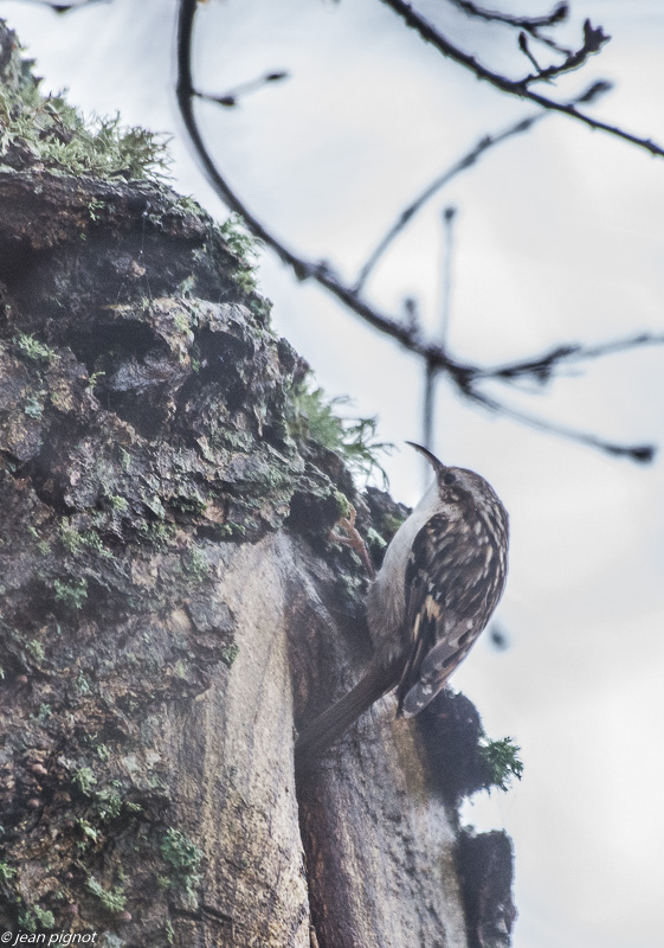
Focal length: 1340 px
[request] Say whether the bird at pixel x=425, y=600 sits closer to the lens than the spot at pixel x=45, y=802 does.
[reply] no
[request] Which of the spot at pixel x=462, y=786 or the spot at pixel x=113, y=608 is the shorter distance from the camera?
[reply] the spot at pixel x=113, y=608
[request] What's the spatial distance between the bird at pixel x=425, y=600 and the spot at pixel x=462, y=786? Use cm.
[reply] 7.0 cm
[request] Find the distance between the spot at pixel x=113, y=608 and the spot at pixel x=128, y=416. Use cm.
[reply] 5.4 cm
